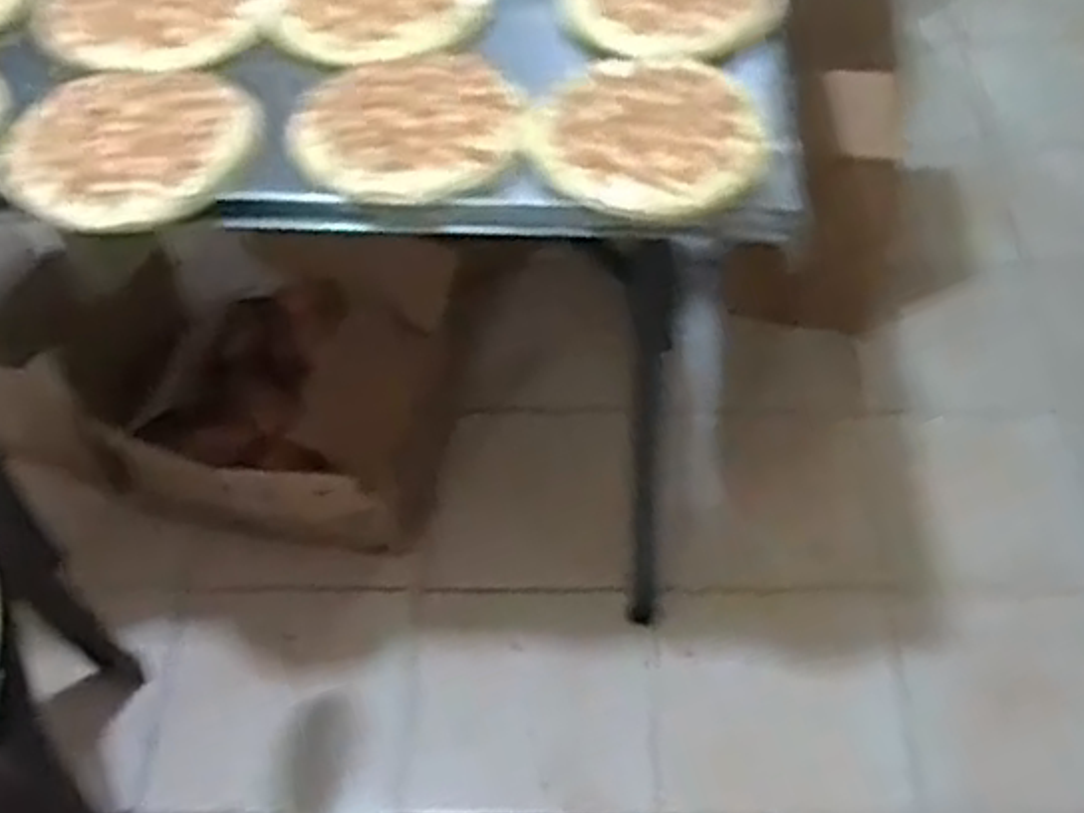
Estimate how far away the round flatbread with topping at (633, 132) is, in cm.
108.7
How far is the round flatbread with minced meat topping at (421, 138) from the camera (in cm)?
111.8
